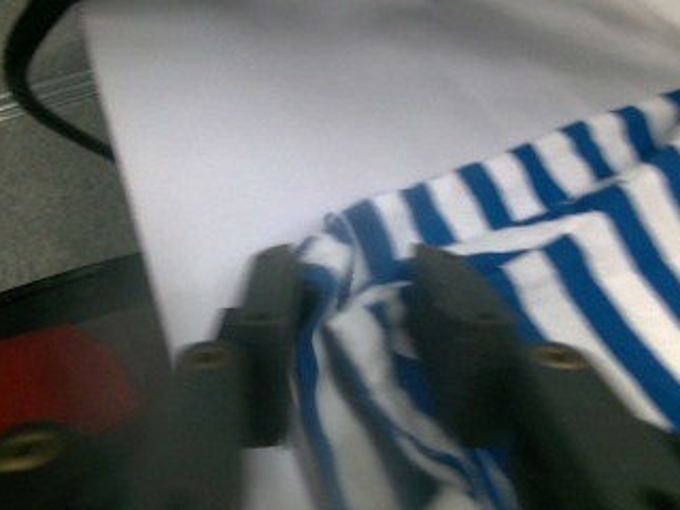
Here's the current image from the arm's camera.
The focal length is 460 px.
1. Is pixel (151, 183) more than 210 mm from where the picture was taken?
no
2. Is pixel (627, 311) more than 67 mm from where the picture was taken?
yes
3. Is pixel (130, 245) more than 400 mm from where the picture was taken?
yes
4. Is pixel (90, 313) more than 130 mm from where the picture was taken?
yes
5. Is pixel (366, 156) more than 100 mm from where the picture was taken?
yes
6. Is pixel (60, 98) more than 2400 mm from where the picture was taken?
no
